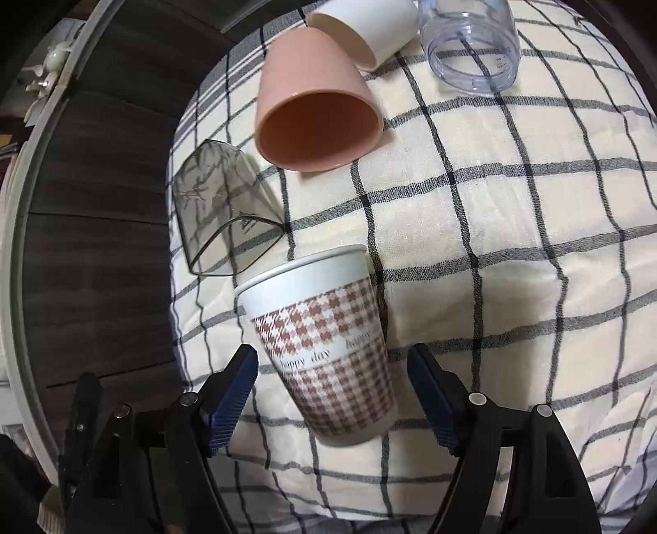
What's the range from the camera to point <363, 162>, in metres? Close to 0.153 m.
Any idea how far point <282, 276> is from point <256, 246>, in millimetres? Estimated: 107 mm.
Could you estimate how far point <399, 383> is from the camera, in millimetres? It's roughly 146 mm from the lens.
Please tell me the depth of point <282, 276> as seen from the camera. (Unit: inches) Around 3.9 in.
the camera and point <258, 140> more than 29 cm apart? nope
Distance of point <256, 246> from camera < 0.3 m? yep
